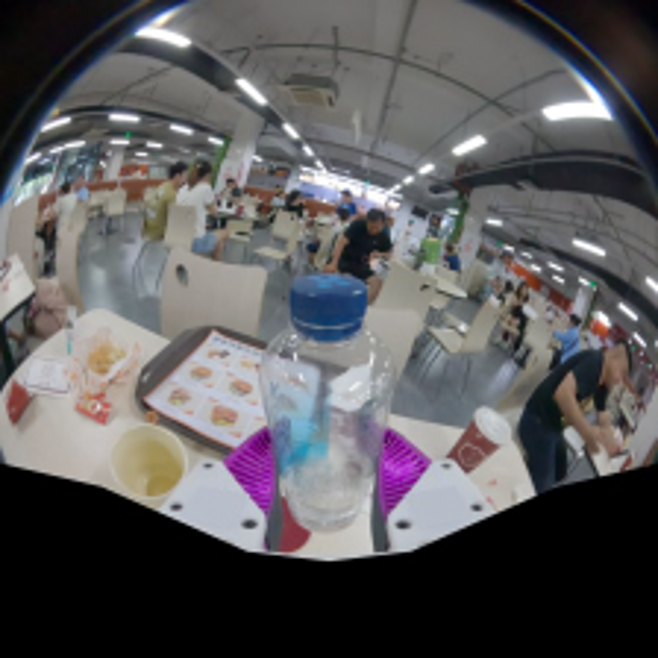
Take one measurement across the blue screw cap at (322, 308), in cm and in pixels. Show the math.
Physical size: about 2.5 cm
Edges: (292, 308), (365, 308)
Size in pixels = 365 - 292 = 73 px
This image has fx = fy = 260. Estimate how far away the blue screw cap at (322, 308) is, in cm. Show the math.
Distance from the camera = focal length * physical size / size in pixels = 260 * 2.5 / 73 = 8.9 cm
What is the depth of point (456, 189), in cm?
545.4
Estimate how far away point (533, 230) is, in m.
5.008
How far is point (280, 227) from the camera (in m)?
3.268
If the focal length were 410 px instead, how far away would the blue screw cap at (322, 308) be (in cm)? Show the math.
Distance from the camera = focal length * physical size / size in pixels = 410 * 2.5 / 73 = 14.0 cm
